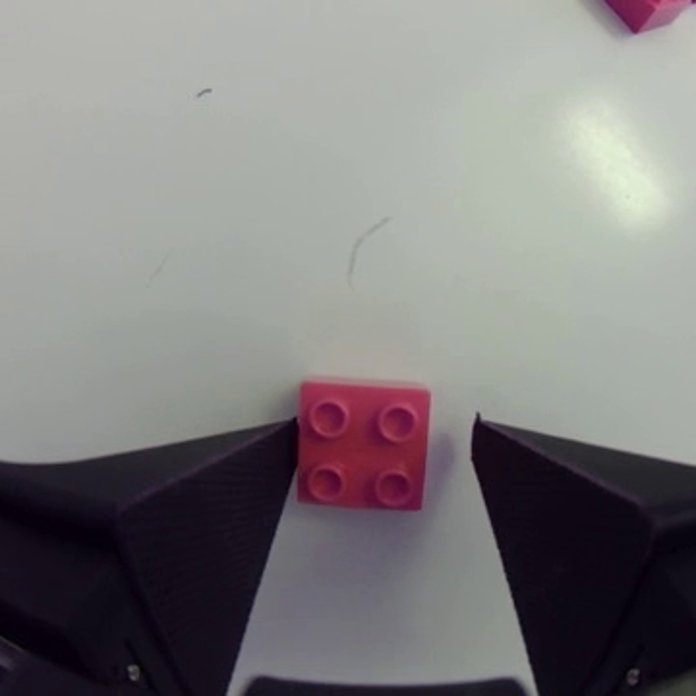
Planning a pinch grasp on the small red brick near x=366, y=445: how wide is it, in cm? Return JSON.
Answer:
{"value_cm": 3.3}
